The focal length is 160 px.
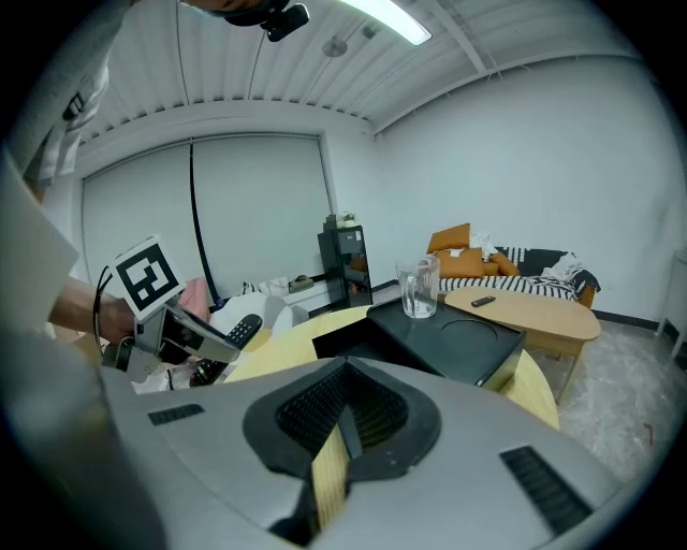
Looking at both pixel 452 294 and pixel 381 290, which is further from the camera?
pixel 381 290

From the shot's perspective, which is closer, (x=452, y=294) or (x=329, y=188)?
(x=452, y=294)

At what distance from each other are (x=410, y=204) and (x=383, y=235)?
65.2 cm

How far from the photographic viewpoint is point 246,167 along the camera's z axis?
5.357ft

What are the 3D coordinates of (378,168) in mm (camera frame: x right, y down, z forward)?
(546, -1832, 2401)

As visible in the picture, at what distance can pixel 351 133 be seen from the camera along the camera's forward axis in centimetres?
207.6

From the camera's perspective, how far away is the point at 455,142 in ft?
4.767

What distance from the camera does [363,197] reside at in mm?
2326

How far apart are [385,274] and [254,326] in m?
2.657

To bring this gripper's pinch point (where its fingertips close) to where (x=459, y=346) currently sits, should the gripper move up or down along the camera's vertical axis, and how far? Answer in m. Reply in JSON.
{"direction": "down", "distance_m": 0.039}

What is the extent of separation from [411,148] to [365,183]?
88.5 centimetres

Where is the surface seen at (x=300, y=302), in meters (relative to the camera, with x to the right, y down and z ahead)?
(-0.585, 0.318, 2.031)

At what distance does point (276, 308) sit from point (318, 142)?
7.963 feet

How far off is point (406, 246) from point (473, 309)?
1.919 metres

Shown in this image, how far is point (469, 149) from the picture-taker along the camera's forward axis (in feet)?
4.477

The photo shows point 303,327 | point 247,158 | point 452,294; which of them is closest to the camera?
point 303,327

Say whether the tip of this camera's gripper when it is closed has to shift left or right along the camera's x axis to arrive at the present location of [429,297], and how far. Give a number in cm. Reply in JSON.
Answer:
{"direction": "right", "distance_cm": 15.1}

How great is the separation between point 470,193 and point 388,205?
131.2 centimetres

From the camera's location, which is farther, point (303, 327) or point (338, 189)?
point (338, 189)

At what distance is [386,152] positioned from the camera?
7.527 feet

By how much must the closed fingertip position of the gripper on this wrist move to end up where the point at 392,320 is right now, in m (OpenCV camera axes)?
(0.092, 0.026, 0.181)

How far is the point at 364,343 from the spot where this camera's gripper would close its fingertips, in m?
0.252

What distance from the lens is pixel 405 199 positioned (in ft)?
7.681

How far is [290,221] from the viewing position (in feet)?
6.652

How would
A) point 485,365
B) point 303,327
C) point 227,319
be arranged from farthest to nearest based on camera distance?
point 227,319
point 303,327
point 485,365

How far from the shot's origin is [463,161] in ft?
4.877

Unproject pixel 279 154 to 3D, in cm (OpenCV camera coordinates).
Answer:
(-89.2, -166.6, 180.2)
